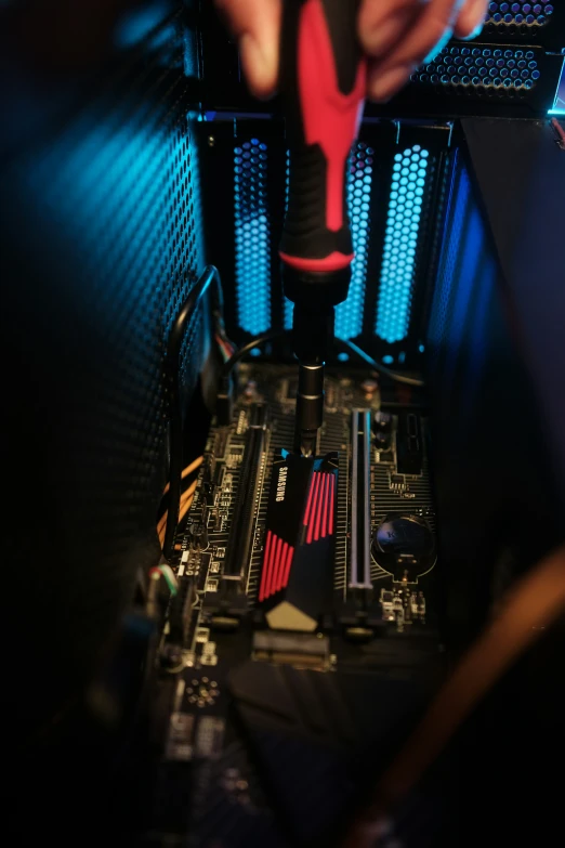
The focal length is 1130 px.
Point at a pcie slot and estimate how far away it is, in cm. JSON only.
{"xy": [246, 501], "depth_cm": 39.3}
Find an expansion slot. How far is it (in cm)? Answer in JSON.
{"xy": [359, 500], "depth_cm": 39.2}
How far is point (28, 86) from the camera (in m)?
0.256
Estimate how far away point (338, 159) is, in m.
0.337
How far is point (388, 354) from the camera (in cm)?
46.2
